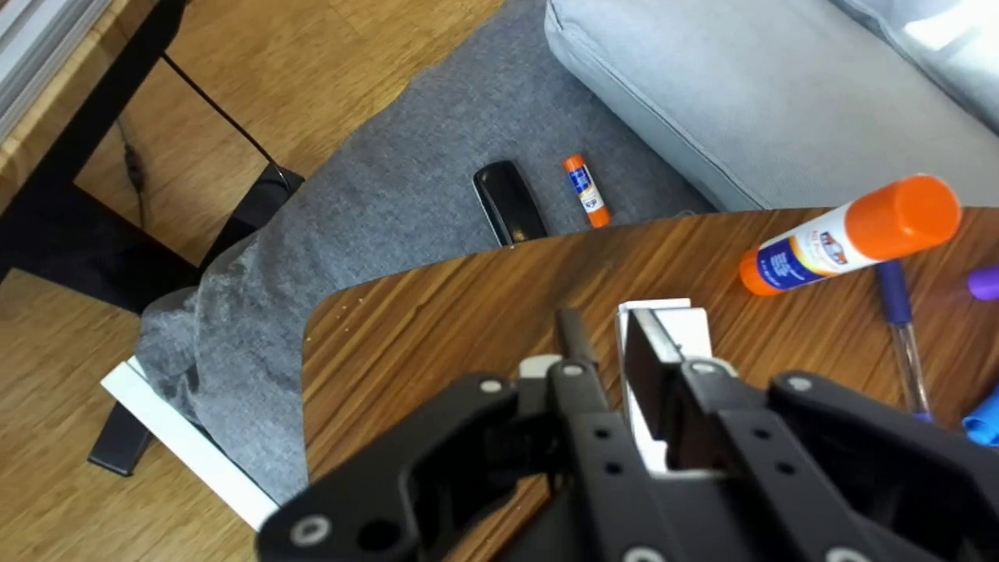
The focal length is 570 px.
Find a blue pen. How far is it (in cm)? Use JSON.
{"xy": [903, 313], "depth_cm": 29.9}
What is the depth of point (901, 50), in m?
0.743
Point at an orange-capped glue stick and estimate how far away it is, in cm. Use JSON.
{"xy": [900, 221], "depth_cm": 20.4}
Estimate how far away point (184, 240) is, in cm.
121.2
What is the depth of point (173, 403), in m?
0.785
